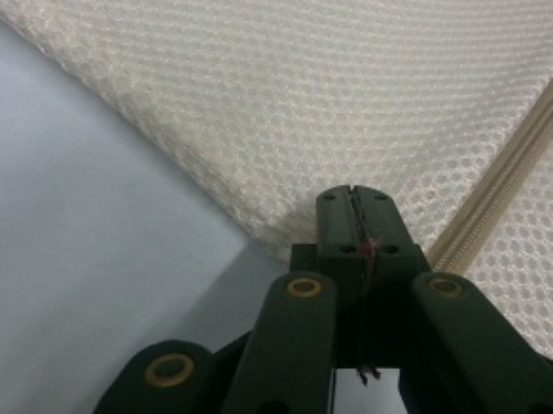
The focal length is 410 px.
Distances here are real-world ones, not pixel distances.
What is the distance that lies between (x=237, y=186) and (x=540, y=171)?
3.71 inches

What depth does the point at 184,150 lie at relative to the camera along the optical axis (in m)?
0.110

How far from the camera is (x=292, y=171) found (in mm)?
114

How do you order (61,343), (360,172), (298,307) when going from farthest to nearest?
1. (360,172)
2. (61,343)
3. (298,307)

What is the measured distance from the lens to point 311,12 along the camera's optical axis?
131 mm

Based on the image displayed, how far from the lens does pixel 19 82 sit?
0.371 ft

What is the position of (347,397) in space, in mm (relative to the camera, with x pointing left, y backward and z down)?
(-18, -100, 47)

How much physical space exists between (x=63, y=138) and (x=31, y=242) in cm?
2.7

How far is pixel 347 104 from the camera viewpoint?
12.3 centimetres

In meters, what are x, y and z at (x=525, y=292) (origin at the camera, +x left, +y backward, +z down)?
(-0.067, -0.105, 0.023)

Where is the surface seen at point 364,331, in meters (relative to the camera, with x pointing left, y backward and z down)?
(-0.017, -0.076, 0.023)

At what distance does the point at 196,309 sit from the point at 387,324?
0.158ft

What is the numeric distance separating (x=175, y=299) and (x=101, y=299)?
0.017 m

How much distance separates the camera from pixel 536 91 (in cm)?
13.1

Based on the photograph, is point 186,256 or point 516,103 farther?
point 516,103

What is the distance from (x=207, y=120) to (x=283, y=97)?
0.076 feet

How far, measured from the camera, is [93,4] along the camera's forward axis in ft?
0.387

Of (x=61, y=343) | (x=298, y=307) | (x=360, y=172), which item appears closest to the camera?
(x=298, y=307)

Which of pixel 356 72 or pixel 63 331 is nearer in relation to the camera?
pixel 63 331

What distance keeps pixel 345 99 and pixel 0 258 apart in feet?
0.322

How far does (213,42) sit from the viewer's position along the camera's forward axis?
0.400 ft

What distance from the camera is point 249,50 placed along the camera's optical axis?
12.3 centimetres
